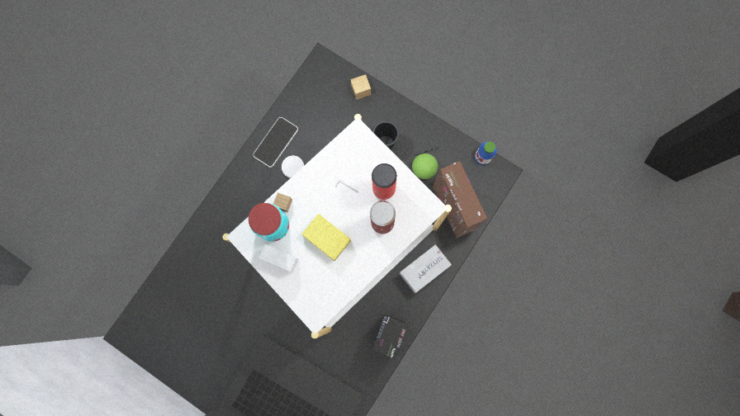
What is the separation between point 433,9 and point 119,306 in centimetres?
198.3

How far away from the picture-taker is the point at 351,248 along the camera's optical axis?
127.7cm

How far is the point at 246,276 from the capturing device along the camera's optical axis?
1595mm

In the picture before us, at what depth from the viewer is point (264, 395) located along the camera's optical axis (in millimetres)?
1525

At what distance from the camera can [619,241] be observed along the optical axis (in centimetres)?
249.6

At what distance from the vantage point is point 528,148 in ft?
8.46

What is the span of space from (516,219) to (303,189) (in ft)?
4.80

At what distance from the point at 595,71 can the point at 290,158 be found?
5.787ft

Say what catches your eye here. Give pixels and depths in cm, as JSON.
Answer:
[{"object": "box", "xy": [424, 268], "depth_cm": 151.6}, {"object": "can", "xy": [384, 181], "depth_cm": 116.5}, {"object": "block", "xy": [282, 201], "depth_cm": 126.7}]

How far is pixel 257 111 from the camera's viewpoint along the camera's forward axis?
2639mm

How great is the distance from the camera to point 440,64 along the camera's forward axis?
2659 millimetres

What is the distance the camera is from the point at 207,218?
162.7 cm

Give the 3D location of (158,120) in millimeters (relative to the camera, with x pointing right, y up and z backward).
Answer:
(-983, 406, -2642)

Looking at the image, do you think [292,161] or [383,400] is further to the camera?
[383,400]

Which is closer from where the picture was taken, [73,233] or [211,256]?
[211,256]

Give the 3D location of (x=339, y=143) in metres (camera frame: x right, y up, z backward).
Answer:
(-0.072, 0.151, -1.321)

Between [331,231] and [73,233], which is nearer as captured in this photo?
[331,231]

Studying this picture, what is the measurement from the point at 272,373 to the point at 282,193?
0.54 metres
